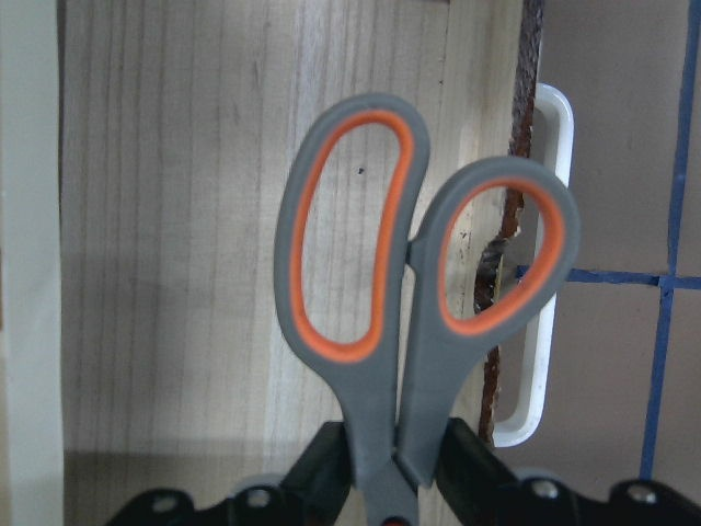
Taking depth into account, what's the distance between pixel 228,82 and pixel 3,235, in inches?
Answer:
5.4 in
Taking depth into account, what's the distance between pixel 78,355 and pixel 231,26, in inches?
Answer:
7.0 in
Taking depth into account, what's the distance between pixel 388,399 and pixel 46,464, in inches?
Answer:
4.5 in
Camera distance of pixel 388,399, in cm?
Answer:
12.6 cm
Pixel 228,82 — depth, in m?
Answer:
0.247 m
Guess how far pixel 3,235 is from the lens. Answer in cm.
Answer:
14.2 cm
